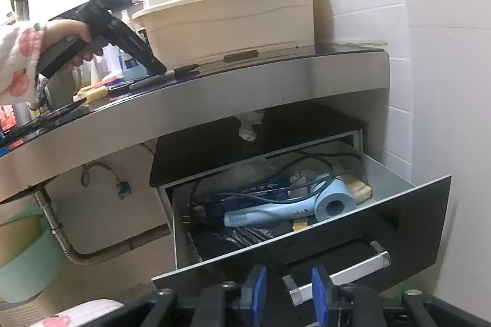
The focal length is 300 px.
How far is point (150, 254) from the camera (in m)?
1.044
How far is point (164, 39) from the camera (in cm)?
50.4
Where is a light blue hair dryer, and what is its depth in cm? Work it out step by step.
Location: (334, 200)
Opposite edges: (243, 226), (349, 192)
Apparent span = √((349 - 243)² + (226 - 192)²) = 111 px
Actual span ≈ 20.7 cm
Depth = focal length · actual span / apparent span = 300 · 20.7 / 111 = 55.9 cm
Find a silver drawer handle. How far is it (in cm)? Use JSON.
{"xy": [380, 261], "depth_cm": 37.5}
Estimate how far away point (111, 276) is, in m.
1.003
